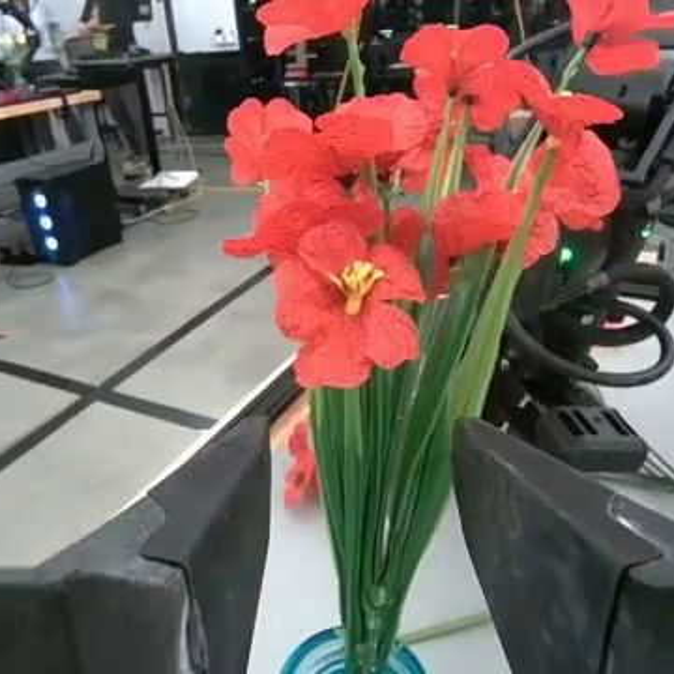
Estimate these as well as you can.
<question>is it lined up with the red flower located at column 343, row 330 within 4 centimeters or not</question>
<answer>Yep</answer>
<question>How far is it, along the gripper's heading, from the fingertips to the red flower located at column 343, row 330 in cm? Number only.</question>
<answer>1.7</answer>
